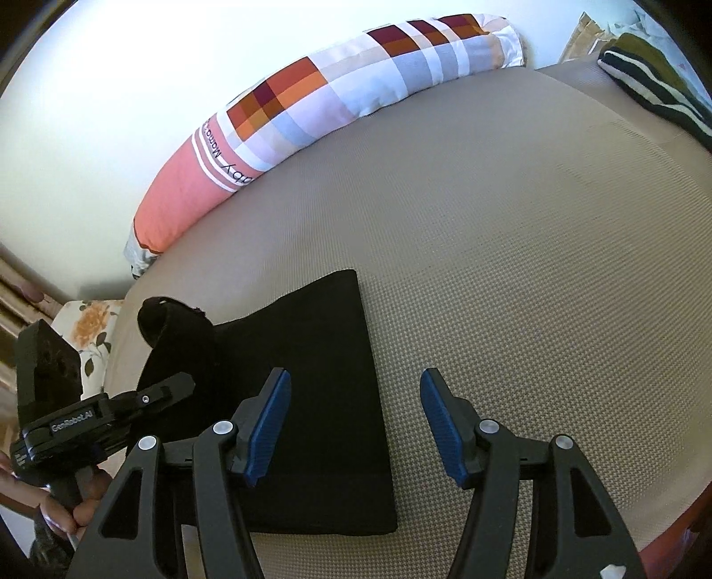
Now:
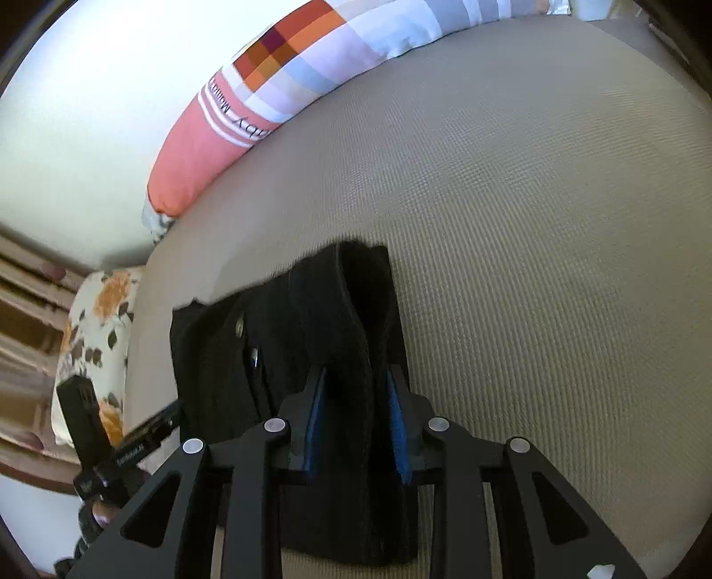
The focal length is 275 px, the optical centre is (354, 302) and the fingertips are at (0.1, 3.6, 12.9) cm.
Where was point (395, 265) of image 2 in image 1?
[363, 286]
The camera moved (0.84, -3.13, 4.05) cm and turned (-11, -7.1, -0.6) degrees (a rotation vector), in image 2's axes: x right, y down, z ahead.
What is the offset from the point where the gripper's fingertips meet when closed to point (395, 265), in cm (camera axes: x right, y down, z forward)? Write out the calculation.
Same point in image 1: (363, 286)
Lens distortion: small
Without the rotation = (363, 286) rotated by (11, 7.1, 0.6) degrees = (399, 231)
Disparity in y = 231 - 265 = -34 px
Pixels from centre = 231 - 302 = -71 px
Depth = (focal length * move down - pixels from centre * move ahead) / disparity = (275 * (-3.13) - (-71) * 4.05) / (-34) = (-860.75 - (-287.55)) / (-34) = -573.2 / (-34) = 16.9 cm
Right of the camera = (x - centre x) * depth / focal length = (395 - 354) * 16.9 / 275 = 2.5 cm
Down from the camera = (y - centre y) * depth / focal length = (265 - 302) * 16.9 / 275 = -2.3 cm
Offset = (right, down, depth) - fingertips = (2.5, -2.3, 16.9) - (0.1, 3.6, 12.9) = (2.4, -5.9, 4.0) cm
Between the fingers? no
